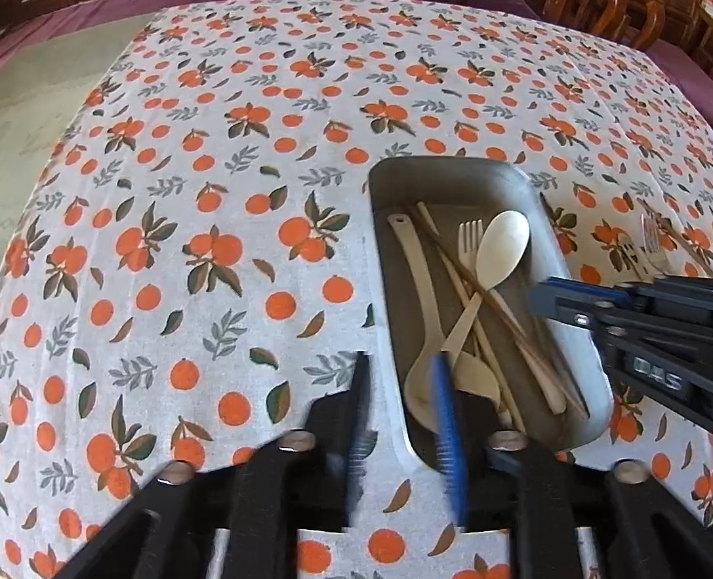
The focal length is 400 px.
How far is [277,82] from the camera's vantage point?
39.9 centimetres

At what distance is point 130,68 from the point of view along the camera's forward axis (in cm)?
42.2

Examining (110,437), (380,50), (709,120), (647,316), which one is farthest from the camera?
(709,120)

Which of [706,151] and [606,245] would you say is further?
[706,151]

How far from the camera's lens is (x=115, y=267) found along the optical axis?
0.28 m

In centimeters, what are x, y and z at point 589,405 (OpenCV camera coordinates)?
(14.0, 7.4, 21.1)

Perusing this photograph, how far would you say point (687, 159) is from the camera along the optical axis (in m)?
0.40

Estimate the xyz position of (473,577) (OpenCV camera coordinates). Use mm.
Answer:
(62, 171, 186)

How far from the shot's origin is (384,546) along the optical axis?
0.20 meters

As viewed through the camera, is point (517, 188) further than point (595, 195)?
No

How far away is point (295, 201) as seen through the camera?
1.033ft

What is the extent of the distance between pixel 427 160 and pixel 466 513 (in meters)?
0.25

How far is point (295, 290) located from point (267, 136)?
166 millimetres

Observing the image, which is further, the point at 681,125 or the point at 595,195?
the point at 681,125

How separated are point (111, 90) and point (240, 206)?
0.30 metres

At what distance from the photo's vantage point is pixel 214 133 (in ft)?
1.16

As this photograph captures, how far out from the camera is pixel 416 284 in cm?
25.7

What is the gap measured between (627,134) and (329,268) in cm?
43.0

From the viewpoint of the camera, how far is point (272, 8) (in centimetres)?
51.6

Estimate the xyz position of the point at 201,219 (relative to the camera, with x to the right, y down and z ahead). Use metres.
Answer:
(-0.125, -0.053, 0.302)

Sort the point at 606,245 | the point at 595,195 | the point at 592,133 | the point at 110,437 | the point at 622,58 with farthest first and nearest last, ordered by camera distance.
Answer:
the point at 622,58, the point at 592,133, the point at 595,195, the point at 606,245, the point at 110,437

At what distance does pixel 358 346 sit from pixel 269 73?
33.6 cm

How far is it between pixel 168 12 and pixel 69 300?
552 mm
